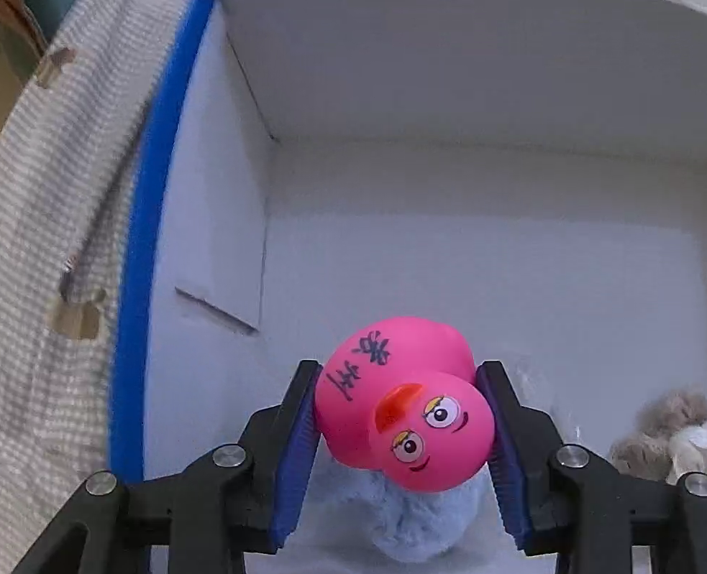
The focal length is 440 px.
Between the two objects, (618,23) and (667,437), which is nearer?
(618,23)

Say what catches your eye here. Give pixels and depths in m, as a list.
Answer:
- pink duck (406, 407): 0.087 m
- white box (477, 228): 0.225 m
- blue plush (420, 522): 0.153 m

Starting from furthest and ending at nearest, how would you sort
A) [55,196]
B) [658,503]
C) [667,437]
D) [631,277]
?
[55,196], [631,277], [667,437], [658,503]

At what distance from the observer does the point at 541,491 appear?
72mm

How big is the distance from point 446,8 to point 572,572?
17.4 cm

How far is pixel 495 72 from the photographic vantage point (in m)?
0.173

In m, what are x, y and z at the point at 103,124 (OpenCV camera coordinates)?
(-0.197, -0.120, 0.288)

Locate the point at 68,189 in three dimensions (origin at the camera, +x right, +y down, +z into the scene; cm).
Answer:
(-20.9, -6.6, 26.8)

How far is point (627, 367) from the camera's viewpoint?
0.202 meters

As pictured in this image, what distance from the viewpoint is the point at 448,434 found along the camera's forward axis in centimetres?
8.4

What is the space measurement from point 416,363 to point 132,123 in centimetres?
30.2

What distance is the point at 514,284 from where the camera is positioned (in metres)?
0.217

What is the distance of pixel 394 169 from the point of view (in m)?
0.236

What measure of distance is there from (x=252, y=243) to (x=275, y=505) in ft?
0.504

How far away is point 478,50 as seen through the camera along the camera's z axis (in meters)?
0.161

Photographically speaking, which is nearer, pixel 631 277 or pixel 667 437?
pixel 667 437

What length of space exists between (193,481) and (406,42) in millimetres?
170

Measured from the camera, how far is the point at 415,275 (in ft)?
0.729
